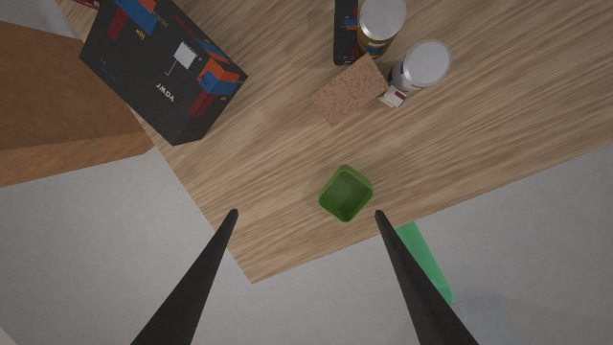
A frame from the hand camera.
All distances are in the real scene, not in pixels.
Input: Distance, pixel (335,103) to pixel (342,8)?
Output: about 15.1 cm
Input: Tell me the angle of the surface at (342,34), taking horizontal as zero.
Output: about 0 deg
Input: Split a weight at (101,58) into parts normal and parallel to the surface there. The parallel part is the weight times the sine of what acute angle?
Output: about 0 deg
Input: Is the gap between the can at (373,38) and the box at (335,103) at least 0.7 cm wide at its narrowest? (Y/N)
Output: Y
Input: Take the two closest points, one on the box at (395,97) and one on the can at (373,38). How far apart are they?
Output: about 5.1 cm
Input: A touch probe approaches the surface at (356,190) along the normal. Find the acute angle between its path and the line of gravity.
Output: about 0 deg
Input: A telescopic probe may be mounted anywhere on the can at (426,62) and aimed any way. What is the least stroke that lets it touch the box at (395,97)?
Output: about 0.7 cm
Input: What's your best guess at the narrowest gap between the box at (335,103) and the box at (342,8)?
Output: about 1.1 cm
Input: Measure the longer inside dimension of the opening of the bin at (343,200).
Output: about 8.6 cm
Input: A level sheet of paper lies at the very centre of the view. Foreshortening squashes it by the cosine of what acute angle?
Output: about 20 deg
